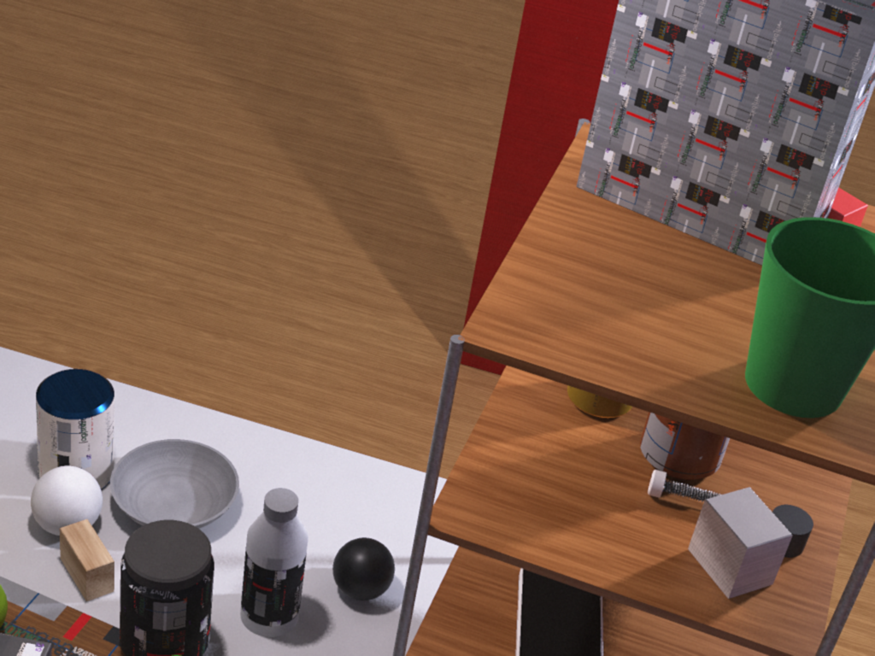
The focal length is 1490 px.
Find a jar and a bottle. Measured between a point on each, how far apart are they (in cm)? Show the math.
Jar: pixel (166, 590), depth ~ 125.3 cm
Bottle: pixel (274, 566), depth ~ 131.2 cm
Difference in the image plane ~ 8.6 cm
Depth difference = 131.2 - 125.3 = 5.9 cm
Total distance = sqrt(difference in the image plane**2 + depth difference**2) = sqrt(8.6**2 + 5.9**2) = 10.4 cm
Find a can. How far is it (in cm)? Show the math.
Pixel: (76, 423)
Edge pixels: (75, 369), (75, 466)
Size in pixels = 466 - 369 = 97 px
True size ~ 9.5 cm
Depth = focal length * true size / size in pixels = 1490 * 9.5 / 97 = 145.9 cm
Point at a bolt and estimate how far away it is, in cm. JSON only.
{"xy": [676, 489], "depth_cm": 108.1}
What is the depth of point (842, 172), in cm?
103.9
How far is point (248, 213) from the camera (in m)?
3.04
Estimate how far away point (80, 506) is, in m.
1.40
